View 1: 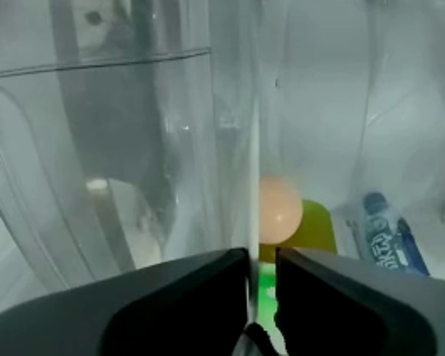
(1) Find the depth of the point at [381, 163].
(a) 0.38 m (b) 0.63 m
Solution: a
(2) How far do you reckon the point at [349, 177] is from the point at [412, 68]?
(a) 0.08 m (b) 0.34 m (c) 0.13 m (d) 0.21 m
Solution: d
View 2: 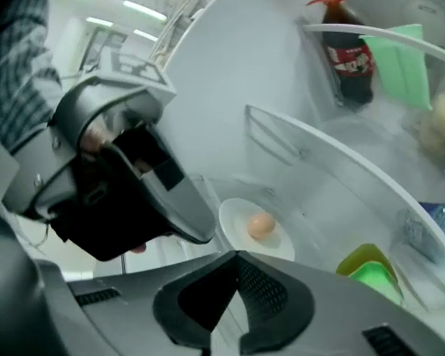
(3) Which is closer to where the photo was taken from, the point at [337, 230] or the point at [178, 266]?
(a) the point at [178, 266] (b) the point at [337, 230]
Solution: a
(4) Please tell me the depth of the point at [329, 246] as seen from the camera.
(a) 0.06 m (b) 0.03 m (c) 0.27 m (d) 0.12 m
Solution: c
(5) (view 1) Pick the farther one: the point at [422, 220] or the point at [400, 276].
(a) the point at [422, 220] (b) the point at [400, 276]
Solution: a
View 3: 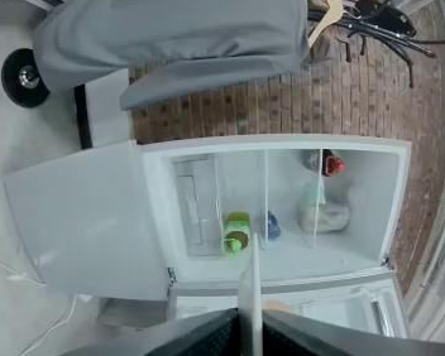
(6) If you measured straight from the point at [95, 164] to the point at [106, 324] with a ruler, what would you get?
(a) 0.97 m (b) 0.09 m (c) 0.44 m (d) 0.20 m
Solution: a
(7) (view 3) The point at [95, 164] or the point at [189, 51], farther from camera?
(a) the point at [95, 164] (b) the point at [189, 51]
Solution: b
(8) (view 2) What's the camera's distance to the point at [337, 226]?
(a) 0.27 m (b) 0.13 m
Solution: a
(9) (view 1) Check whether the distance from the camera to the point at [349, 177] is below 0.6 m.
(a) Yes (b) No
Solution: a
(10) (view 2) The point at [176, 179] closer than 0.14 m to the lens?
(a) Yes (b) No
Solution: a
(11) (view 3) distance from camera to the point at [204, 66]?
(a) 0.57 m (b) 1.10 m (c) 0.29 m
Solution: a
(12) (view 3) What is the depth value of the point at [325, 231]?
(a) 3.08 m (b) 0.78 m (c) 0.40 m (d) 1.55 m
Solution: b
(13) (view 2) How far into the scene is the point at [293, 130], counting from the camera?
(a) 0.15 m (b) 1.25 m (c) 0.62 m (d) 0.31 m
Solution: d
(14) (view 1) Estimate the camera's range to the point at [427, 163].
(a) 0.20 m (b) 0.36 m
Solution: b
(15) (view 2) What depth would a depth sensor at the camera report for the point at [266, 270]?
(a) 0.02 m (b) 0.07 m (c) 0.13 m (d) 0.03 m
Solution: b
